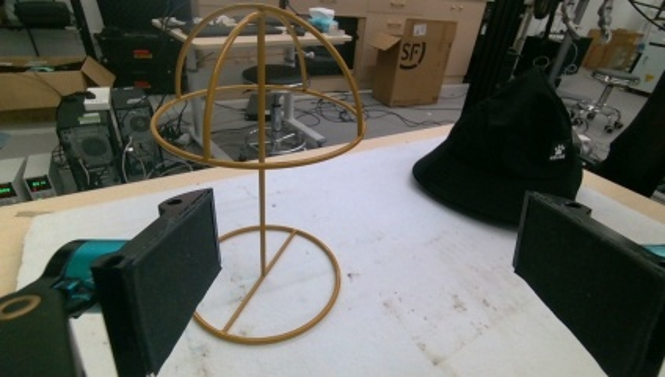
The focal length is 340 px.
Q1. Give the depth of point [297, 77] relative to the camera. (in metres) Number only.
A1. 1.57

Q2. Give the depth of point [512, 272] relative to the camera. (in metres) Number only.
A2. 0.40

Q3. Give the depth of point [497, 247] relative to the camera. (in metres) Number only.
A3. 0.43

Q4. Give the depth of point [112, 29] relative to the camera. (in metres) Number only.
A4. 2.39

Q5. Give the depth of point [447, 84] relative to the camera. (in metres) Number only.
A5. 3.49

